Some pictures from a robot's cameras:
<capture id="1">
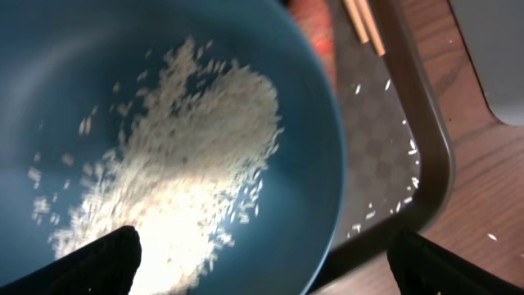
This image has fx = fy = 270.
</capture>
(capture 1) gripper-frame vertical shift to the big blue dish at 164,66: 1.9 inches up.
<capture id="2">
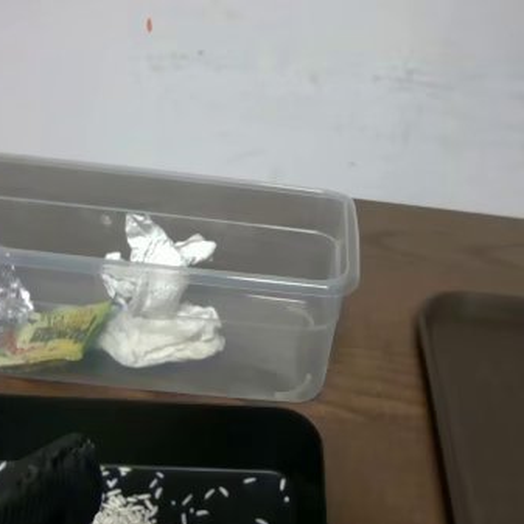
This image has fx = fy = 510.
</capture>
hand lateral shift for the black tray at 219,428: 2.3 inches left.
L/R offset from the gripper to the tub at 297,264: 1.0 inches left.
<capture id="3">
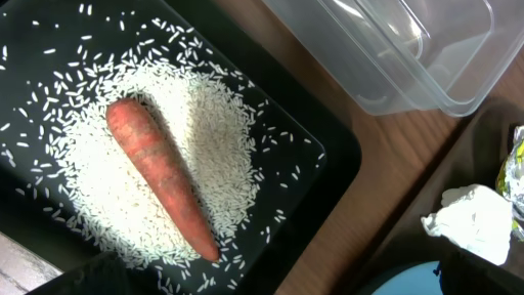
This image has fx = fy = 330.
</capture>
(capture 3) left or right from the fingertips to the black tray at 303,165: Right.
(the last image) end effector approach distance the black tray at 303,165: 6.9 inches.
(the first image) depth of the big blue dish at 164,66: 5.9 inches.
